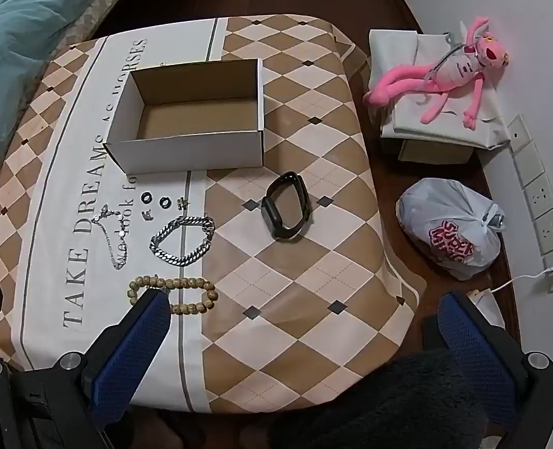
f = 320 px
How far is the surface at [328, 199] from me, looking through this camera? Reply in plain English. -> I'd say 36.0 cm.
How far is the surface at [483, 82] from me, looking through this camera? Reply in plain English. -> I'd say 67.1 cm.
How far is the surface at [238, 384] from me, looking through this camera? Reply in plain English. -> I'd say 29.6 cm.
